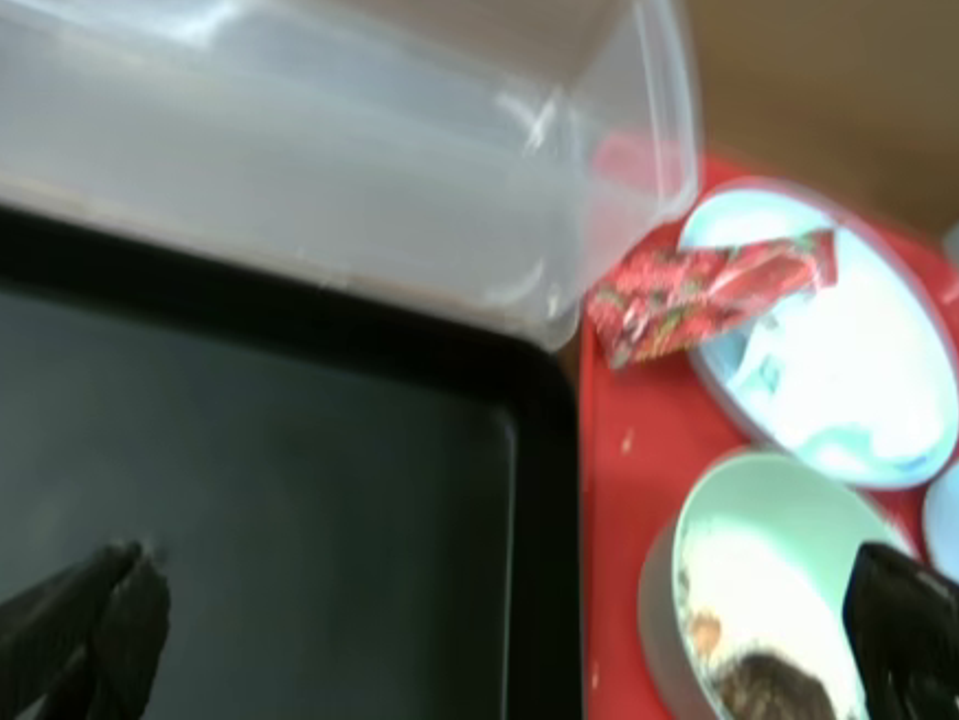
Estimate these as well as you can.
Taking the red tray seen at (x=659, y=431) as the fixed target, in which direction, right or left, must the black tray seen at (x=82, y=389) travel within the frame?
right
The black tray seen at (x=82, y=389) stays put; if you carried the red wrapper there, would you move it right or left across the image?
left
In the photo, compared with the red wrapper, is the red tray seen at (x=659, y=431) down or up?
down
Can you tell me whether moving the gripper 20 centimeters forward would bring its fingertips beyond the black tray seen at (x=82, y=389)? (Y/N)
Y
